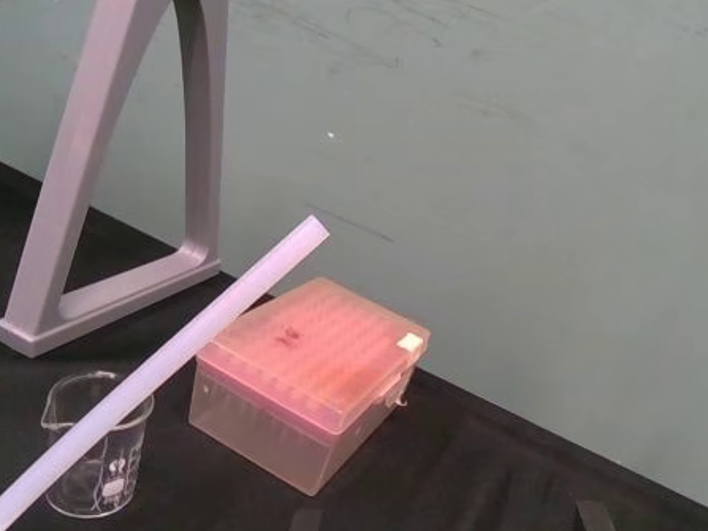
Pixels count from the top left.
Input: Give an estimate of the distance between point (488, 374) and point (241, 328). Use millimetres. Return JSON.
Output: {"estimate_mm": 466}
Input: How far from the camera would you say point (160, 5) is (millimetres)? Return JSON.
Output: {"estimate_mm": 321}
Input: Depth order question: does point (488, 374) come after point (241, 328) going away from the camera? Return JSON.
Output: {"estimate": true}
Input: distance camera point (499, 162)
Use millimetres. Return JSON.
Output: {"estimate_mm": 651}
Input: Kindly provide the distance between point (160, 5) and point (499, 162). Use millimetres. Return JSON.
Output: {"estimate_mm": 412}
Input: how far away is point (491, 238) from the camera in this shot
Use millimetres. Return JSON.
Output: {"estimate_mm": 676}
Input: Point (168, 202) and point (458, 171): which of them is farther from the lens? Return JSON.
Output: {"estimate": "point (168, 202)"}
